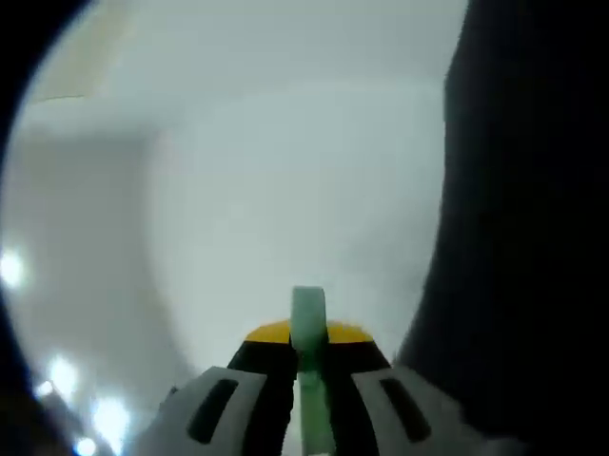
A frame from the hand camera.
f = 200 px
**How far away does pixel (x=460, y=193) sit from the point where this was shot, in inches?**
The distance between the lens and pixel (x=460, y=193) is 10.9 in.

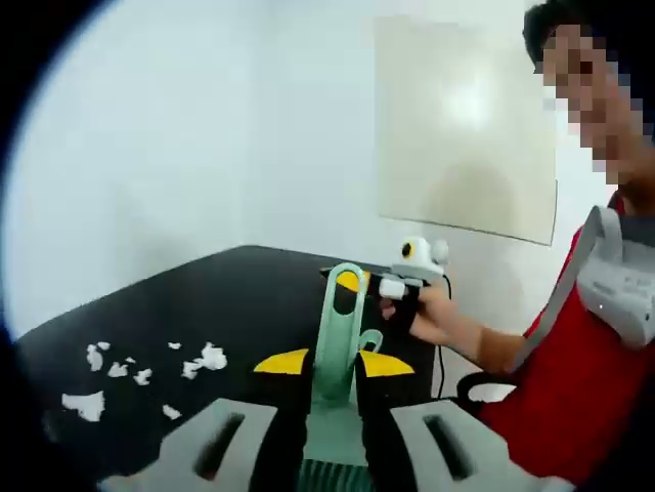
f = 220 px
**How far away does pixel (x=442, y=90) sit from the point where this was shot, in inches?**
The distance between the lens and pixel (x=442, y=90) is 17.7 in.

